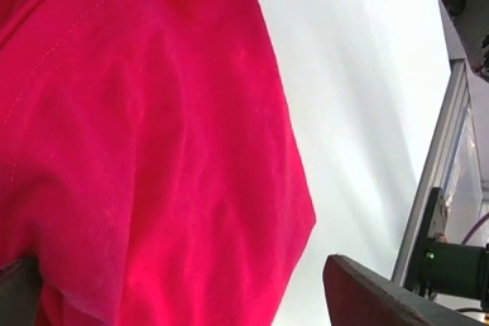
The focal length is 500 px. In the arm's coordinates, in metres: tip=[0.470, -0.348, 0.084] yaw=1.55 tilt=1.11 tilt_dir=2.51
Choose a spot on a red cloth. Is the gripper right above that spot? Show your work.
Red cloth: pixel (13, 80)
Where the gripper would land: (124, 260)
Error right in the picture ≈ -0.031 m
Error up in the picture ≈ 0.056 m
Picture right, in the arm's axes = (cos(yaw), sin(yaw)) = (cos(1.55), sin(1.55)) = (0.021, 1.000)
Picture up, in the arm's axes = (-sin(yaw), cos(yaw)) = (-1.000, 0.021)
Move = error right × picture right + error up × picture up = -0.031 × (0.021, 1.000) + 0.056 × (-1.000, 0.021) = (-0.057, -0.030) m
New position = tip + move = (0.470, -0.348) + (-0.057, -0.030) = (0.413, -0.378) m
Distance to move = √((-0.057)² + (-0.030)²) = 0.064 m
Lined up (within 0.02 m)? 0.064 ≥ 0.02, so no
